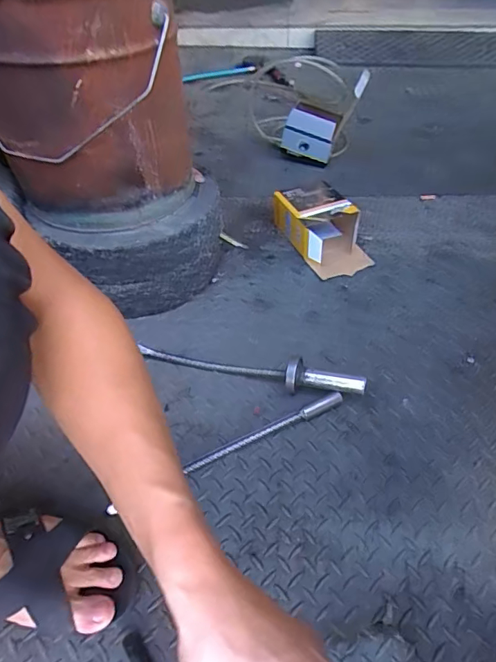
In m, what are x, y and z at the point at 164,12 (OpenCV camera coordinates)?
(-0.104, -0.404, 0.601)

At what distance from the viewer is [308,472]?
0.610 metres

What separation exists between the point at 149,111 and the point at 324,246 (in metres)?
0.409

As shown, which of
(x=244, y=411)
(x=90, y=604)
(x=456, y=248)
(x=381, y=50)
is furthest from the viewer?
(x=381, y=50)

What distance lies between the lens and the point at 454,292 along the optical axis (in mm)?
800

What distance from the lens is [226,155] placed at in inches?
44.47

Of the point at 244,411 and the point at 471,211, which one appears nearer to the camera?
the point at 244,411

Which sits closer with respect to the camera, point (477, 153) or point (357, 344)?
point (357, 344)

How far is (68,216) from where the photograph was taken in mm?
721

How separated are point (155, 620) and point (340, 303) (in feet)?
1.807

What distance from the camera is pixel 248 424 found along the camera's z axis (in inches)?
26.24

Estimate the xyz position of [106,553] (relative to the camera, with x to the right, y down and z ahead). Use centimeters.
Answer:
(-15.4, 24.7, 52.3)

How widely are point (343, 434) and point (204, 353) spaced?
0.862 feet

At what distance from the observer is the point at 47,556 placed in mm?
511

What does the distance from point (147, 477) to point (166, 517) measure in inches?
1.28

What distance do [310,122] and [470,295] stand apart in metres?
0.530

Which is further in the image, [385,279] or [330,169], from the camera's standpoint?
[330,169]

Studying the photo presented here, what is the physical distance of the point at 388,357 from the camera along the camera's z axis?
2.384ft

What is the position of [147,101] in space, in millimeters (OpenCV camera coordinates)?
(-134, -311, 643)

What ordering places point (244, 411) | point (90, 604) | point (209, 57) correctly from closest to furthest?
point (90, 604) < point (244, 411) < point (209, 57)

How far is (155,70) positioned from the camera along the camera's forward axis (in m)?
0.626

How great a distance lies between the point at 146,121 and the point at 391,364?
509 millimetres

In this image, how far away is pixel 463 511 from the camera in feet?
1.816
